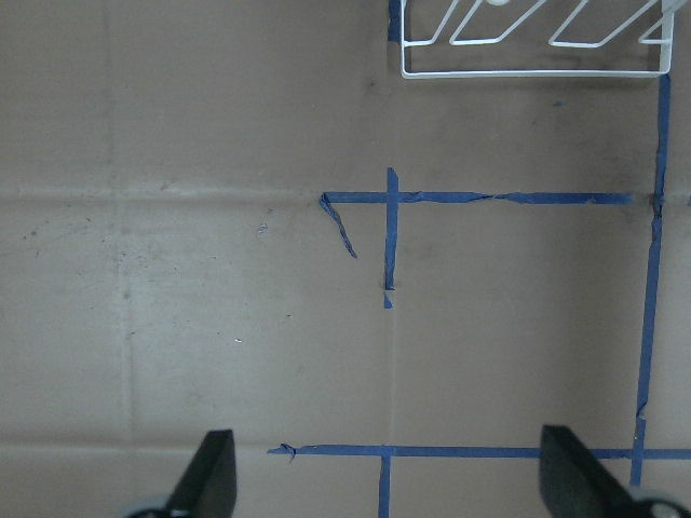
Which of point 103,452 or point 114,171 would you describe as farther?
point 103,452

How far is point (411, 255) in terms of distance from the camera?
0.459 metres

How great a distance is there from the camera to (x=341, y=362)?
47.1 centimetres

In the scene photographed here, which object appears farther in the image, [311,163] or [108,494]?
[108,494]

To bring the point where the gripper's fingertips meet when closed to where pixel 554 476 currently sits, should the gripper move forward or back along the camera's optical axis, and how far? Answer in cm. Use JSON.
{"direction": "back", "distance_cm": 2.5}

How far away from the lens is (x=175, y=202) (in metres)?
0.457

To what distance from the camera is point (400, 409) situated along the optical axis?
1.559 feet

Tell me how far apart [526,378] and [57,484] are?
0.465 metres

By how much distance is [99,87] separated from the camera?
0.446 metres

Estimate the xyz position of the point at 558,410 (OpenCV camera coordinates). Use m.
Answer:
(0.199, 0.143, 0.473)

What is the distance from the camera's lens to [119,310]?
1.537 ft

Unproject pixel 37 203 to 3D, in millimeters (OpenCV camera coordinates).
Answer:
(-284, -51, 458)

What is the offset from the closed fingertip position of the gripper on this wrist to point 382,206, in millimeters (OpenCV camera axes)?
(20, -105, 295)

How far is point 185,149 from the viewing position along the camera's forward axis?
1.481ft

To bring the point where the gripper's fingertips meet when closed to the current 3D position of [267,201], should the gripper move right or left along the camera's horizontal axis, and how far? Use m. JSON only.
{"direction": "left", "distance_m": 0.085}

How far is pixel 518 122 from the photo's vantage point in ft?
1.459

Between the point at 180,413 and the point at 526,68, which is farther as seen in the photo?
the point at 180,413

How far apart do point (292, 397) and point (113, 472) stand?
191 millimetres

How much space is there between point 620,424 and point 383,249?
28.0 cm

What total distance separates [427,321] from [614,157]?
0.730 feet

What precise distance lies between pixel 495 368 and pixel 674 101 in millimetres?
286

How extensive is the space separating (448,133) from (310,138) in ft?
0.404

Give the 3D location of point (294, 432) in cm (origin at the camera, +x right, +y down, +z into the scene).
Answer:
(-5.1, 16.5, 48.0)

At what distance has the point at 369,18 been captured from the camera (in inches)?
17.20

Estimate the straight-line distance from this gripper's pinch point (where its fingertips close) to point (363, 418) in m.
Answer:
0.330
